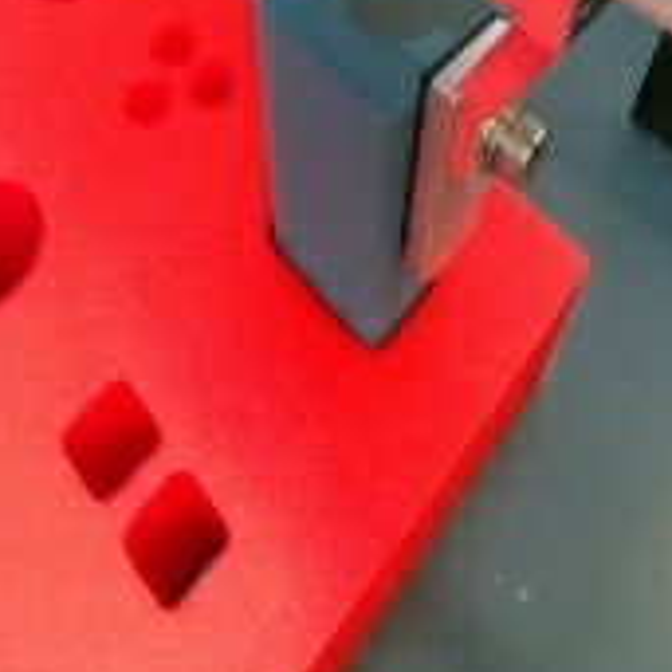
Input: How far is the spot at column 575, row 520 from where the picture was taken?
Output: 18.8 cm.
Input: The spot at column 418, row 599 nearer to the lens than the spot at column 80, row 666? Reply YES or NO.
Output: NO.
Input: What distance separates the spot at column 269, row 418 from the camera?
Output: 14.7 cm.
Input: how far away is the spot at column 548, row 292 from the camera in this shot
Output: 16.0 cm.
Input: Report the depth value at the spot at column 41, row 410.
Output: 14.8 cm.
